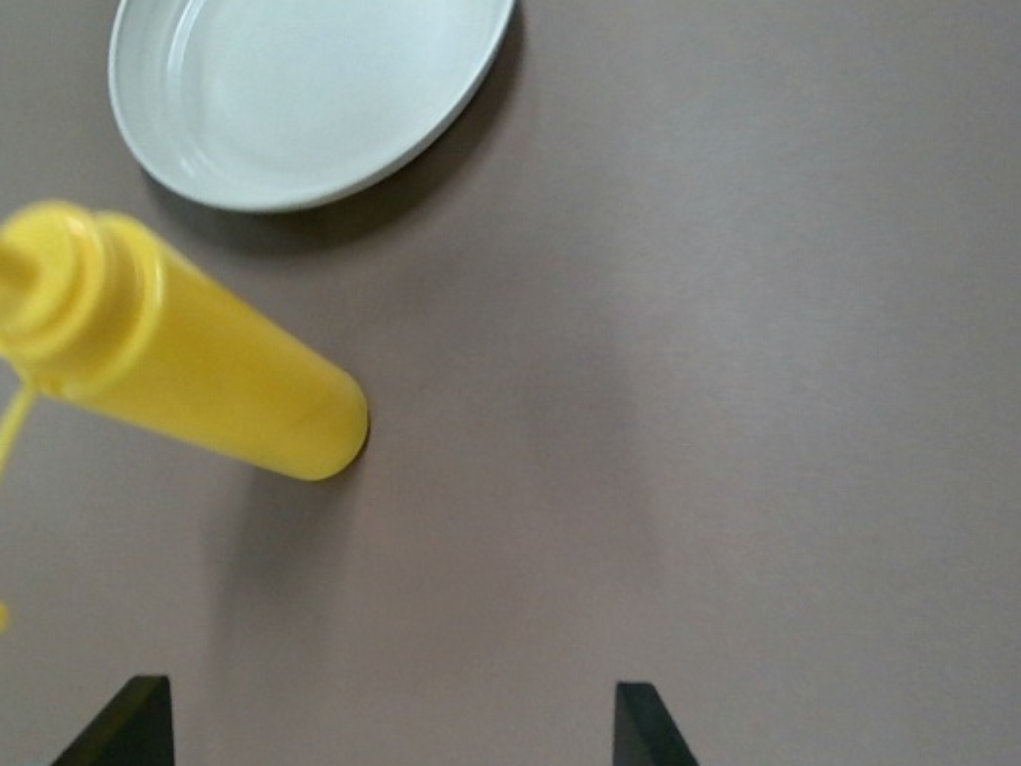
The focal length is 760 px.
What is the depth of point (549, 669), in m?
0.266
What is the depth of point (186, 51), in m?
0.369
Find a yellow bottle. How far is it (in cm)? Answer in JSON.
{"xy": [108, 323], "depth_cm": 17.1}
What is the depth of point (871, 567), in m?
0.244
